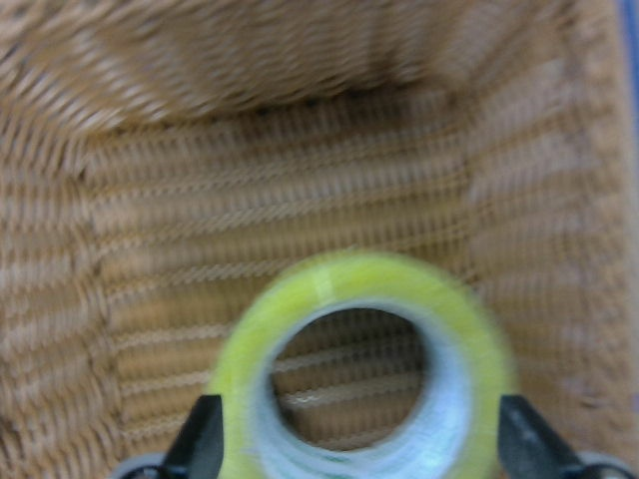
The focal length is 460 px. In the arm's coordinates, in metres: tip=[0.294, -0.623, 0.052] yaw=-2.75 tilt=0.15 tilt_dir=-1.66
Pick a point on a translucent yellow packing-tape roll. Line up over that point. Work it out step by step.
Translucent yellow packing-tape roll: at (420, 451)
Where the gripper would land: (340, 364)
Offset right in the picture: about 0.034 m
Offset up in the picture: about -0.037 m
Picture right, in the arm's axes = (cos(yaw), sin(yaw)) = (cos(-2.75), sin(-2.75)) = (-0.924, -0.382)
Picture up, in the arm's axes = (-sin(yaw), cos(yaw)) = (0.382, -0.924)
Move = offset right * picture right + offset up * picture up = 0.034 * (-0.924, -0.382) + (-0.037) * (0.382, -0.924) = (-0.046, 0.021) m
Target = tip + move = (0.294, -0.623) + (-0.046, 0.021) = (0.248, -0.602) m
Length of the move = sqrt((-0.046)^2 + 0.021^2) = 0.051 m
Lined up before the move (within 0.02 m)? 0.051 >= 0.02, so no
